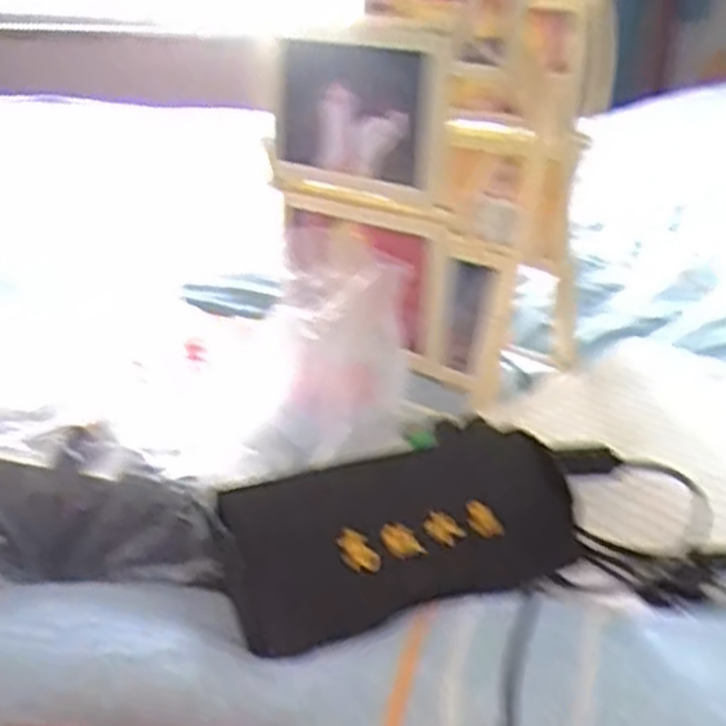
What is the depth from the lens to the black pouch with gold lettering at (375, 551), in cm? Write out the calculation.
Opposite edges: (224, 583), (566, 479)
Real size parallel to the image plane ~ 14.5 cm
Size in the image = sqrt((566 - 224)**2 + (583 - 479)**2) = 357 px
Focal length ~ 920 px
Depth = focal length * real size / size in the image = 920 * 14.5 / 357 = 37.4 cm
